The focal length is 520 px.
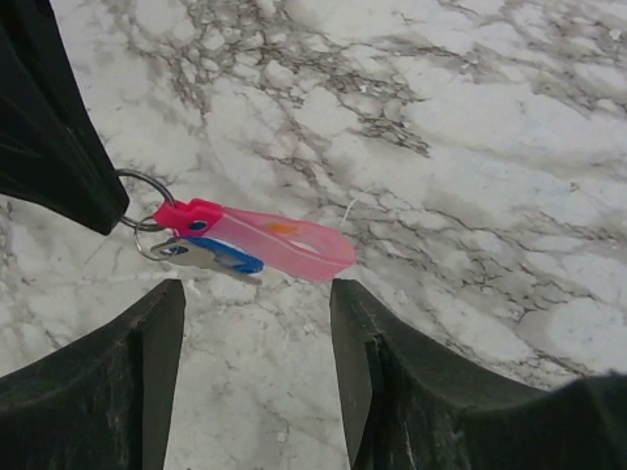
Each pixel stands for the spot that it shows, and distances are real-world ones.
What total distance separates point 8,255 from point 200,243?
13.20 inches

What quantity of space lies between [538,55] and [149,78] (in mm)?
360

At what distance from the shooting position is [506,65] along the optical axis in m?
0.432

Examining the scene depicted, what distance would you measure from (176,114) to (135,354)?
421 millimetres

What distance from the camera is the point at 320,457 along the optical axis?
1.065 ft

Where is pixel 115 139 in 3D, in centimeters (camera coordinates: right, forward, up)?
(-19.0, 48.0, 9.2)

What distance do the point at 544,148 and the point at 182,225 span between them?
1.000 feet

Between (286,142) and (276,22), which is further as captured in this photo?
(276,22)

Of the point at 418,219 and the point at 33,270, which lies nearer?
the point at 418,219

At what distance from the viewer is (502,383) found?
76 millimetres

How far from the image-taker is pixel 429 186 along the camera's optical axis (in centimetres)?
39.5

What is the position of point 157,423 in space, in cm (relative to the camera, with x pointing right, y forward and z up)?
(-3.4, 11.0, -4.1)

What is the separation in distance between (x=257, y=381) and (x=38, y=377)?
0.936ft

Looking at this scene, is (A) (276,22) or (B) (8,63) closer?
(B) (8,63)

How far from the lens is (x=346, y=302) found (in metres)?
0.121

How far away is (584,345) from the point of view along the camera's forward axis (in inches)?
12.85

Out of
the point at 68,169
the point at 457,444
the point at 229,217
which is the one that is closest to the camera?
the point at 457,444

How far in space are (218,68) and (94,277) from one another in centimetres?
23.1

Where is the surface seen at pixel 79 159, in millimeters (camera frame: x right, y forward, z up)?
(-82, 174, 26)

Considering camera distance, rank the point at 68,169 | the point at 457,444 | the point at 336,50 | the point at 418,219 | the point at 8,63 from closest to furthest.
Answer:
the point at 457,444 < the point at 8,63 < the point at 68,169 < the point at 418,219 < the point at 336,50

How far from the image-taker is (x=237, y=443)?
33.7cm

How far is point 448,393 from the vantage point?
0.226ft

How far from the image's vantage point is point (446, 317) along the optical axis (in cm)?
34.9
